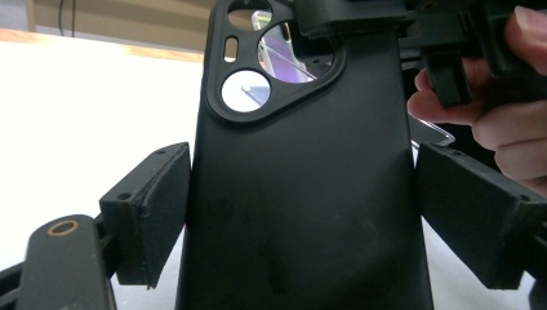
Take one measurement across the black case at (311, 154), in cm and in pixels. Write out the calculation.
Physical size ≈ 7.2 cm
Endpoints: (194, 154), (410, 155)
Apparent size = √((410 - 194)² + (155 - 154)²) = 216 px
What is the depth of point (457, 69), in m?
0.137
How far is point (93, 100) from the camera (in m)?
0.260
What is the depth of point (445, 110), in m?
0.143
